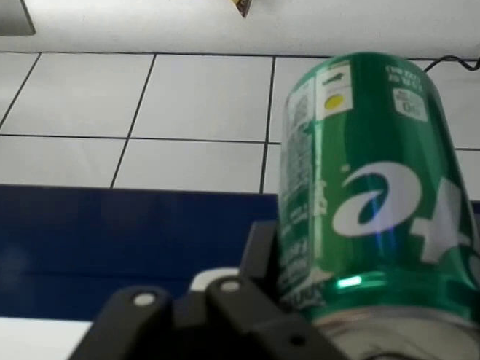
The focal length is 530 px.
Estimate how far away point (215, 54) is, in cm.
90.2
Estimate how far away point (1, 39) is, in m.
0.91
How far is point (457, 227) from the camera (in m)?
0.14
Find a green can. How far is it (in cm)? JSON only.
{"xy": [385, 281], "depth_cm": 12.3}
